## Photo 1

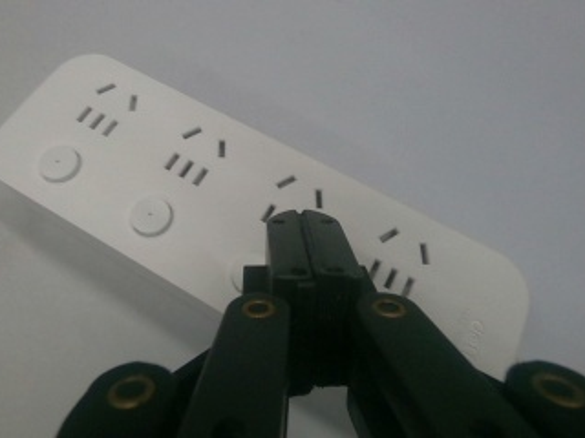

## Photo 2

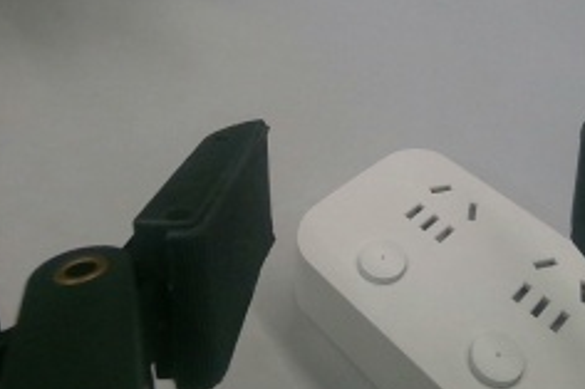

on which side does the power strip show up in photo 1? Left
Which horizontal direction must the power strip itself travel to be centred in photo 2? Left
